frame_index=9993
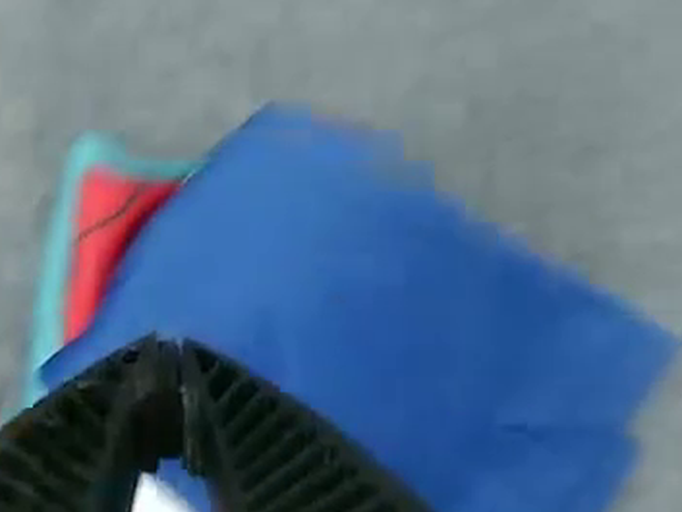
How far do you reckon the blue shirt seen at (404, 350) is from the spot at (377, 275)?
Around 1.1 inches
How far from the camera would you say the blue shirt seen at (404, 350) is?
Around 12.2 inches
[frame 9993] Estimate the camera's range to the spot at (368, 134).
Around 14.6 inches
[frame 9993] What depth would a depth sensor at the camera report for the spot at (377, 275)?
Around 12.2 inches
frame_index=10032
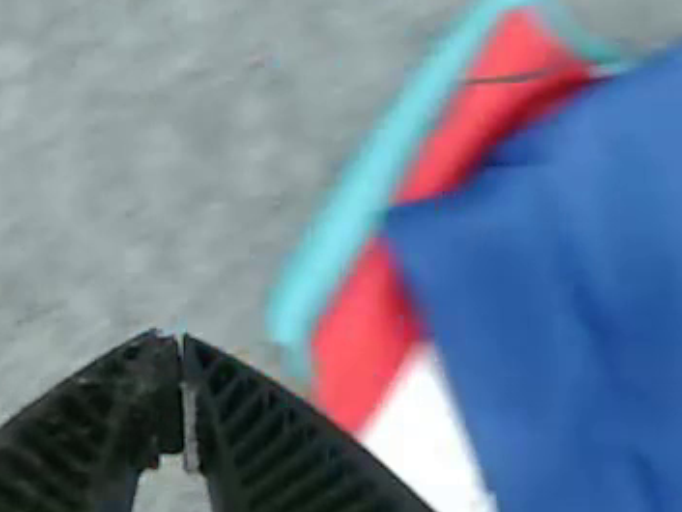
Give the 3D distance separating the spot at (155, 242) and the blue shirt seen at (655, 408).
Around 6.2 inches
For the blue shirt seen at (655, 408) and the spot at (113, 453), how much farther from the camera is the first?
Around 6.6 inches
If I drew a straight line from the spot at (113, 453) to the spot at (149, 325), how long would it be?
Around 6.7 inches
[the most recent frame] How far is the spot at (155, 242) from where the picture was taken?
Around 10.5 inches
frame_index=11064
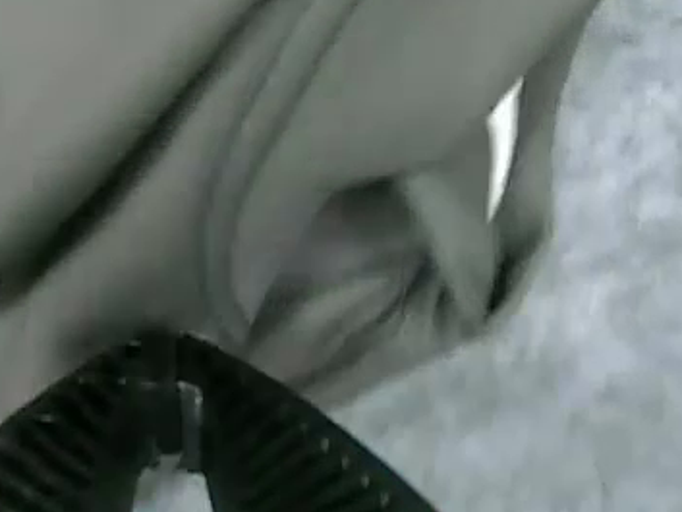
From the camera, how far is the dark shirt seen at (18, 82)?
Around 4.6 inches
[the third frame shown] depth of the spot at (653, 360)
Around 6.1 inches
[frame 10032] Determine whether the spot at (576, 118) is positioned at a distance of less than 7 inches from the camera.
No
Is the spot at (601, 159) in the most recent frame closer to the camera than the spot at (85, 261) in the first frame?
Yes
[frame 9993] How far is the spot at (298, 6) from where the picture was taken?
Around 14.3 inches
